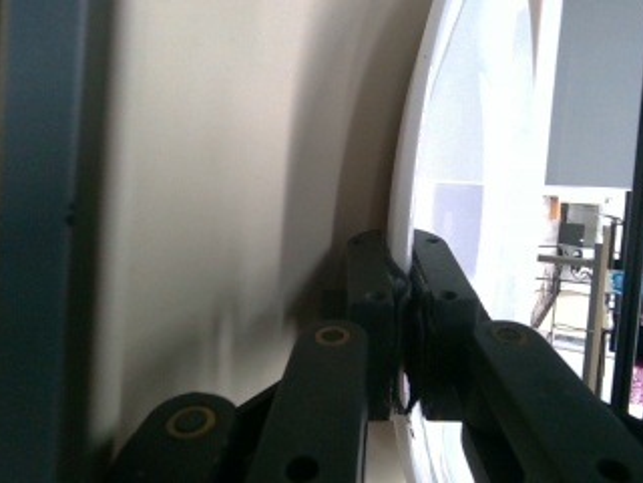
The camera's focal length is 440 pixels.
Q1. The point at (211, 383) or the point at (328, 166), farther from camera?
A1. The point at (328, 166)

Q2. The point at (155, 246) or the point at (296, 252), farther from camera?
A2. The point at (296, 252)

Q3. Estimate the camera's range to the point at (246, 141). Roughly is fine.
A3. Around 8 centimeters

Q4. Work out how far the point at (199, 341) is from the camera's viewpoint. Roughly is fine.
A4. Around 8 centimeters

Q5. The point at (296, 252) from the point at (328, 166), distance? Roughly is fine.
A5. Around 2 centimeters

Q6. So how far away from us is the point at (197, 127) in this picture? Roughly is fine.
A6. Around 7 centimeters

